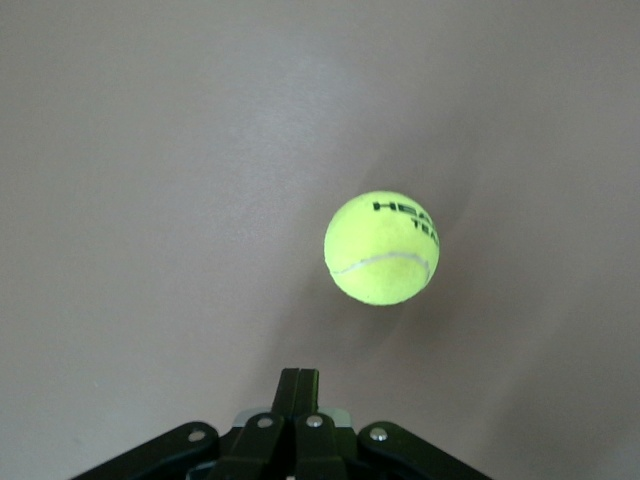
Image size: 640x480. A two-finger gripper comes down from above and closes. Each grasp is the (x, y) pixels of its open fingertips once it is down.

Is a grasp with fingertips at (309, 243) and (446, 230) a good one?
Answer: Yes

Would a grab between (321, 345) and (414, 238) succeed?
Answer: No

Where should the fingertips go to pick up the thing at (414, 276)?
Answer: [[330, 298], [427, 190]]

